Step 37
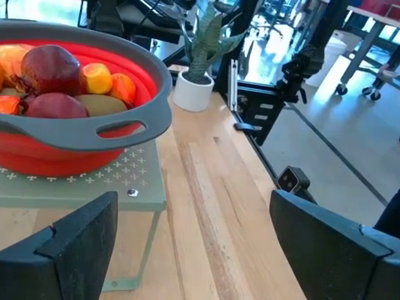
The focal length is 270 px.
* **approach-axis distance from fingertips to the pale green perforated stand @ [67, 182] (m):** 0.112
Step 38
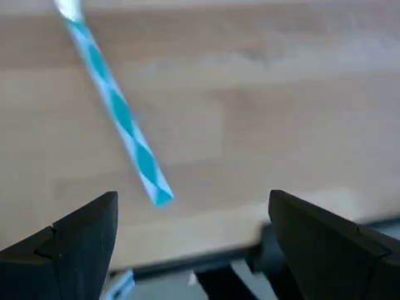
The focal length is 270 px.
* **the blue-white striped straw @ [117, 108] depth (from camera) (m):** 0.156
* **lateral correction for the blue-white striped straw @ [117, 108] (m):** 0.039 left
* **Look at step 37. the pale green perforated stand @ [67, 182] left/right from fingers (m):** 0.097 left
